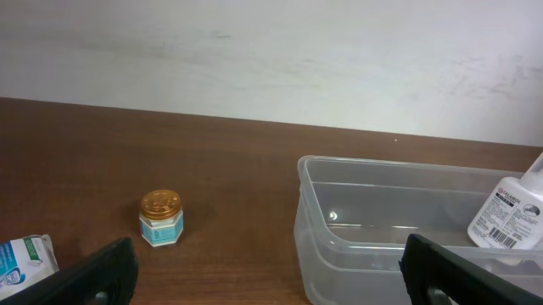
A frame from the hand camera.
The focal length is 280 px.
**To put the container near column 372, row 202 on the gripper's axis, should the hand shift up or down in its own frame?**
down

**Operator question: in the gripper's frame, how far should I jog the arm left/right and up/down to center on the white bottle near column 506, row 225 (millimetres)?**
286 mm to the right, 154 mm down

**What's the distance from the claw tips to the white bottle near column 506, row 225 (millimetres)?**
377 mm

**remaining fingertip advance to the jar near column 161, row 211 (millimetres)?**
151 mm

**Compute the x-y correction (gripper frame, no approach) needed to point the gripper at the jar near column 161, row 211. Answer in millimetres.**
111 mm to the left, 102 mm down

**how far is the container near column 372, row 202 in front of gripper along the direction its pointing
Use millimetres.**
217 mm

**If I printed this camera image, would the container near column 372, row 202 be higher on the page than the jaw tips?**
yes

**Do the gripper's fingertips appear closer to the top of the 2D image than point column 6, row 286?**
yes

